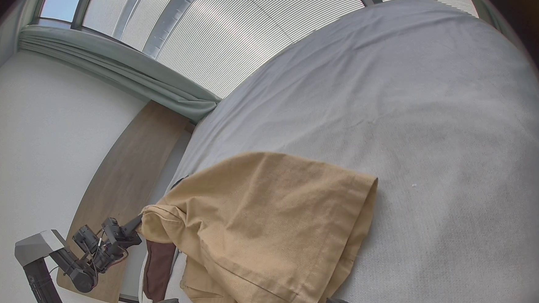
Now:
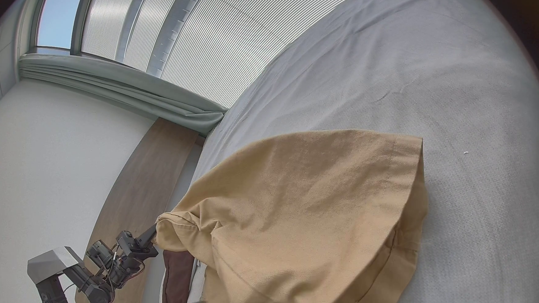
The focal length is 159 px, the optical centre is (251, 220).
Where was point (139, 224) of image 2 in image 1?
[122, 207]
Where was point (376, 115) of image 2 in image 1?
[346, 140]
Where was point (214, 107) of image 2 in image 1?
[208, 96]
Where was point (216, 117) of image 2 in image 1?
[209, 106]
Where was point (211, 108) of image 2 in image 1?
[204, 97]
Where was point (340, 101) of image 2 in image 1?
[320, 120]
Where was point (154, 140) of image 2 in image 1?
[144, 123]
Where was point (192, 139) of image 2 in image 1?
[182, 125]
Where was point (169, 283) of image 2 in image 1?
[151, 267]
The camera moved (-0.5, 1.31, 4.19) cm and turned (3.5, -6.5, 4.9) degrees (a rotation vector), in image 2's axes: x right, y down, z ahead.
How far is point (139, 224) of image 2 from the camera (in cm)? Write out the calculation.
Same point in image 1: (122, 207)
Lens distortion: too large to triangulate
Depth by eye ≈ 84.8 cm
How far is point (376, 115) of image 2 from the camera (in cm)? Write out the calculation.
Same point in image 1: (346, 140)
Lens distortion: too large to triangulate
Depth by eye ≈ 13.6 cm
